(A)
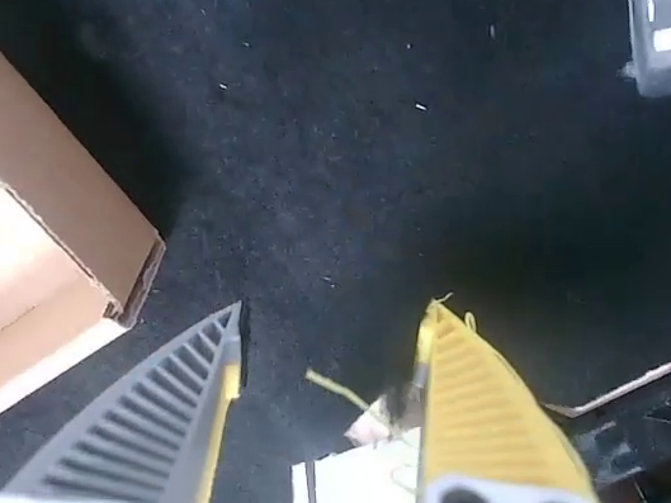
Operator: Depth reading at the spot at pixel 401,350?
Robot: Approximately 22.0 cm.
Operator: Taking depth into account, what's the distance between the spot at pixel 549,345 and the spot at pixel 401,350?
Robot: Approximately 5.5 cm.
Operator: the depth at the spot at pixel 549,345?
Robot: Approximately 22.1 cm.
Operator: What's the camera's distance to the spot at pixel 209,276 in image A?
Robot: Approximately 20.4 cm.
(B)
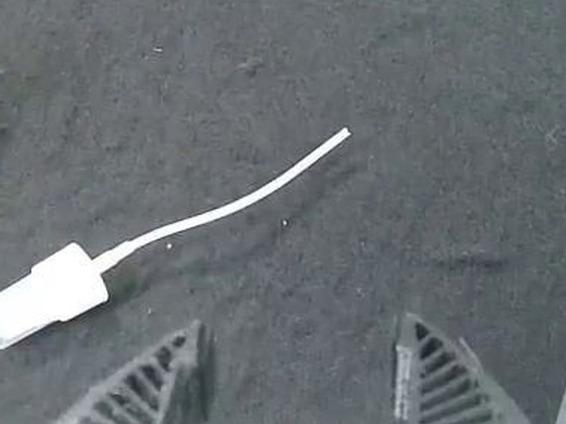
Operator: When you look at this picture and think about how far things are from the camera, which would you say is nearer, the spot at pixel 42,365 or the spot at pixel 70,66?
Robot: The spot at pixel 42,365.
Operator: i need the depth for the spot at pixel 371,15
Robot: Approximately 30.7 cm.
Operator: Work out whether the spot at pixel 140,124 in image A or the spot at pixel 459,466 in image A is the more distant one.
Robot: The spot at pixel 140,124 in image A.
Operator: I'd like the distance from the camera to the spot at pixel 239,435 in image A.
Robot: Approximately 23.5 cm.
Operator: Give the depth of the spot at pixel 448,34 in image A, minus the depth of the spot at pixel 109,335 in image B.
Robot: -8.2 cm.
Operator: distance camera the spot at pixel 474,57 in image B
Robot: Approximately 29.3 cm.
